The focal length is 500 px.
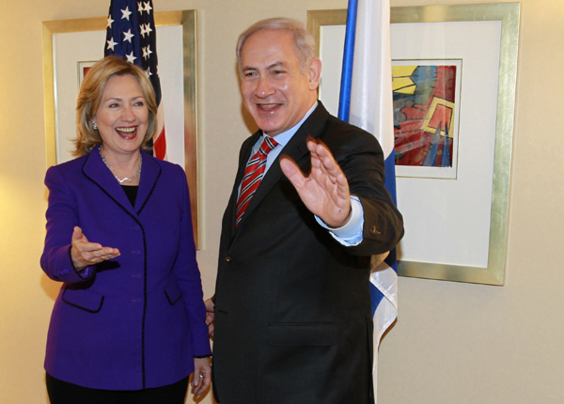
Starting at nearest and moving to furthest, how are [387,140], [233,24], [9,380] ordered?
1. [387,140]
2. [233,24]
3. [9,380]

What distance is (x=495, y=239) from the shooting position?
209 cm

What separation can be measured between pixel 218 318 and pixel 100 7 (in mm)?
1924

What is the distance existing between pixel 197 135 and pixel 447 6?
4.27ft

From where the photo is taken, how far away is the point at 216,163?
2.57m

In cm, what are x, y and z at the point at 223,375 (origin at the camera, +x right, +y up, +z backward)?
(-20, -58, -167)

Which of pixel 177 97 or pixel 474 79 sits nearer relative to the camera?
pixel 474 79

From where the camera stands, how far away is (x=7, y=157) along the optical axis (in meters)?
2.92

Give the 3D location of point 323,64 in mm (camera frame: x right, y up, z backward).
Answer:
(193, 636, -2303)

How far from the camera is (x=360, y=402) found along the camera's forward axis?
5.27 ft

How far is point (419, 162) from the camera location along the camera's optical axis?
2.19 meters

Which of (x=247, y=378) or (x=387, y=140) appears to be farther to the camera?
(x=387, y=140)

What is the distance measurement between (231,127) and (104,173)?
0.83 metres

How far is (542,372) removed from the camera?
2.13 meters

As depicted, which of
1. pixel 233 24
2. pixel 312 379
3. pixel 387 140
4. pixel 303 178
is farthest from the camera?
pixel 233 24

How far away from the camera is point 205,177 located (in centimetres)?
259

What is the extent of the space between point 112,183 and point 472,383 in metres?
1.77

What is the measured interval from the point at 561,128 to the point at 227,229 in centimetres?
140

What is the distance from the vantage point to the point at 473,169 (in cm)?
212

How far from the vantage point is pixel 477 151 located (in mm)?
2102

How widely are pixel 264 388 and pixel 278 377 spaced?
0.06 metres

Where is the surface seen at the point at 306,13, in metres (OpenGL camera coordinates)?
(0.11, 0.87, -2.29)
